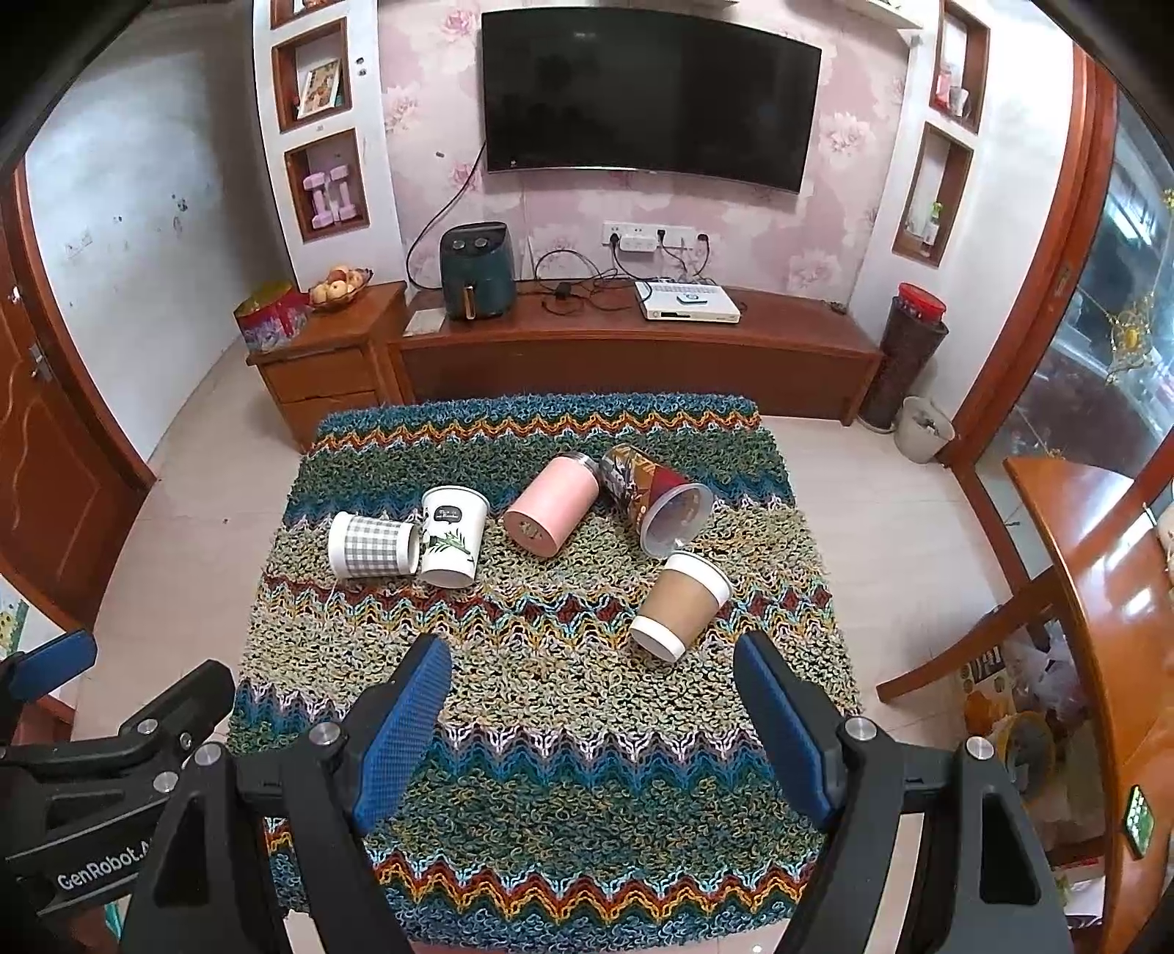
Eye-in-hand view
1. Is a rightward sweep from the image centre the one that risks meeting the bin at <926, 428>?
yes
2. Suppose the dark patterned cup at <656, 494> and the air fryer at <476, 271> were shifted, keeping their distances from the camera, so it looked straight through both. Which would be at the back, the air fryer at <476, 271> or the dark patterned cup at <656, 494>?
the air fryer
